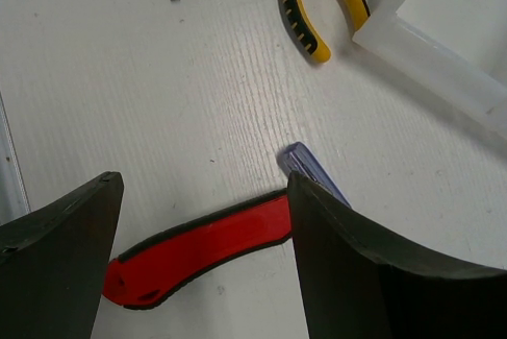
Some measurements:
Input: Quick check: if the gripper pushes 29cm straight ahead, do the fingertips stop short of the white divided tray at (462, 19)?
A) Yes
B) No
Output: B
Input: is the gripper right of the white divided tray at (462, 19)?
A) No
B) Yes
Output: A
